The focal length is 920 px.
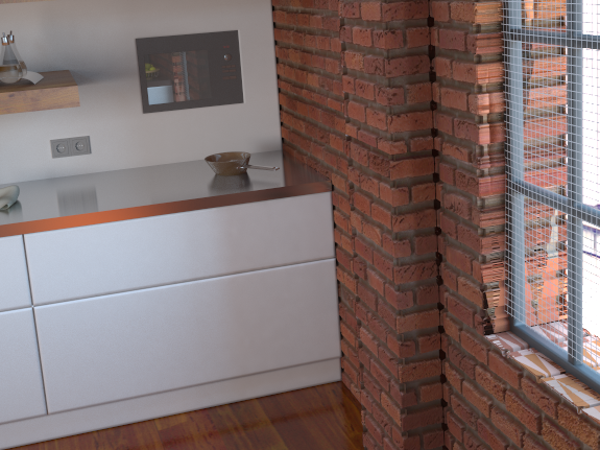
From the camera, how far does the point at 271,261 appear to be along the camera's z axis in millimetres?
3642

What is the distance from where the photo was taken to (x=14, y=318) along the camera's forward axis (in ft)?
11.2

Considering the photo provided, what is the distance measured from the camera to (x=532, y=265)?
249 centimetres

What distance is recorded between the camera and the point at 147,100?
13.3ft

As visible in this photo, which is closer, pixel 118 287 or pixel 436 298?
pixel 436 298

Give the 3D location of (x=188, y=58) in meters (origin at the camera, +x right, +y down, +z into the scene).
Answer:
(-0.50, -0.74, 4.06)

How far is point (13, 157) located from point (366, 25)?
1.95 metres

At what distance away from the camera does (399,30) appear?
98.7 inches

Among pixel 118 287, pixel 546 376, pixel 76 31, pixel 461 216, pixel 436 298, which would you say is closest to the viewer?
pixel 546 376

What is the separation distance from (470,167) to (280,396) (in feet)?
5.49

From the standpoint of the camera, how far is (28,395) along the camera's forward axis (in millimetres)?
3495

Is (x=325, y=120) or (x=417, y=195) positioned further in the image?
(x=325, y=120)

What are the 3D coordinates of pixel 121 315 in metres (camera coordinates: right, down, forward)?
(-0.67, 0.34, 3.52)

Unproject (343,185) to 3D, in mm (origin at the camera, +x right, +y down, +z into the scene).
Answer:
(167, -152, 3483)

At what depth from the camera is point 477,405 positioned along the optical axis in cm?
260

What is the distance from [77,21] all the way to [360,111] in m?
1.66

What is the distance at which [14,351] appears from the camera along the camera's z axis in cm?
344

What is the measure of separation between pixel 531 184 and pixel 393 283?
1.95 ft

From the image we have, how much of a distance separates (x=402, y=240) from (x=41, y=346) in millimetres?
1534

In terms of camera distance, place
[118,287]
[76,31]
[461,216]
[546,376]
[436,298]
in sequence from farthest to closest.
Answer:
[76,31], [118,287], [436,298], [461,216], [546,376]

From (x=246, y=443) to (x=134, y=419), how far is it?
1.64ft

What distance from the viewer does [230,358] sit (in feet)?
12.1
